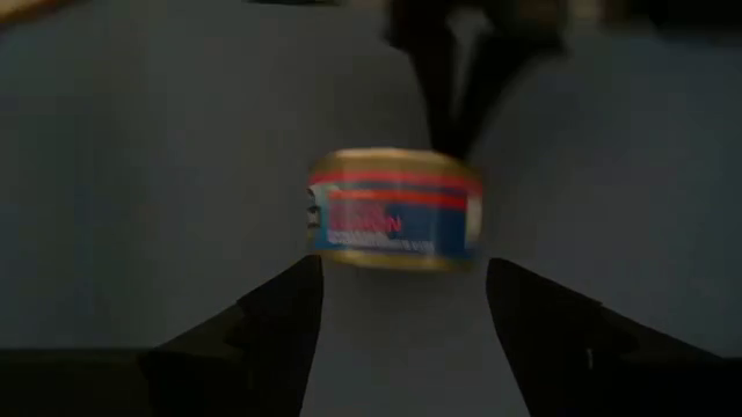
- What is the two-direction offset between the gripper axis and the blue-and-red labelled can? Use a full sentence.
- To center the blue-and-red labelled can on the tool axis, the gripper moves 0.2 cm left and 1.2 cm up.
- If the hand keeps moving straight where it points, how far until the fingertips are level with the blue-and-red labelled can? Use a full sentence.
- The gripper's remaining advance to be level with the blue-and-red labelled can is 3.9 cm.
